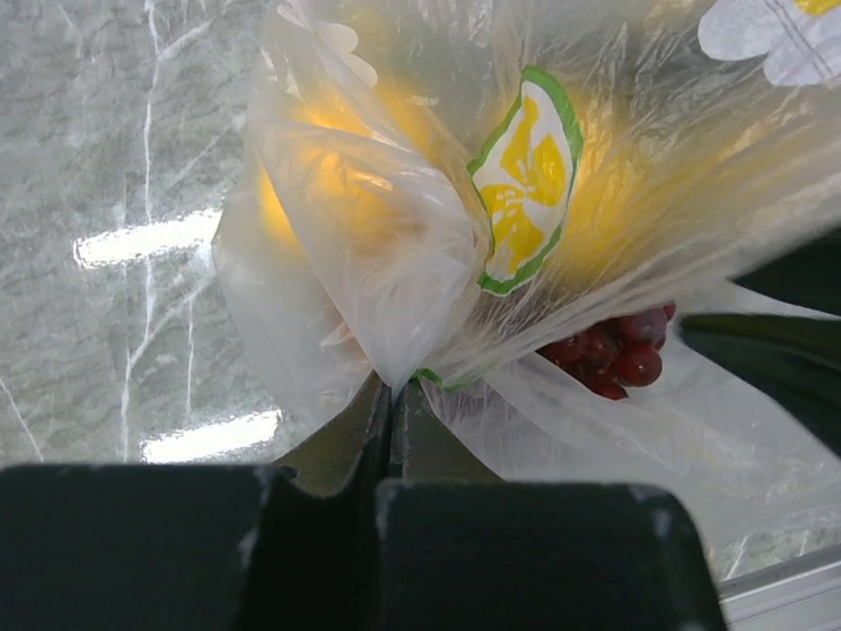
Pushing the red fruit located at x=637, y=367 rightward: does that bring it nearer the image centre? -> no
Would a gripper starting at the right edge of the image have more or less risk of hitting the red fruit located at x=637, y=367 than one at the left edge? -> more
